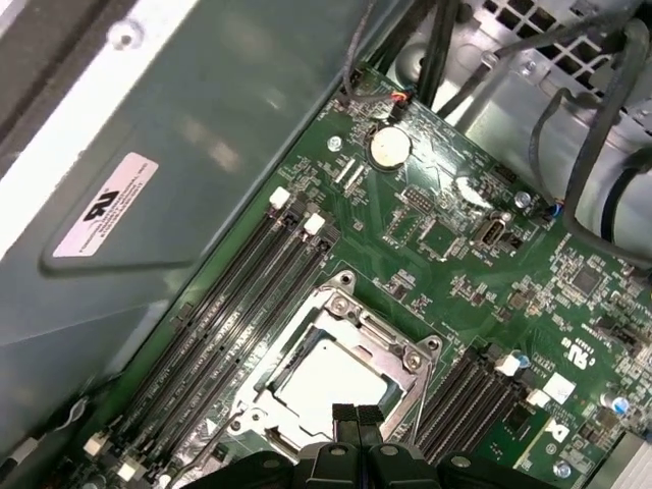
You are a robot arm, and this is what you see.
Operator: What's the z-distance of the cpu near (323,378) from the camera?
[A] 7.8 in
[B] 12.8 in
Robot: A
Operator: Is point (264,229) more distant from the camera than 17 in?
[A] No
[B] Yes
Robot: A
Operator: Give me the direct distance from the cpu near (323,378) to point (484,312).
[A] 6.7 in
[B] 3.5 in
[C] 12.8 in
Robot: B
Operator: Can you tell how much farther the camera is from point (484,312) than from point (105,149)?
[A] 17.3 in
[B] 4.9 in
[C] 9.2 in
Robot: B
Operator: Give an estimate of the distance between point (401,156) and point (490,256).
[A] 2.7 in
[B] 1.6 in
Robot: A
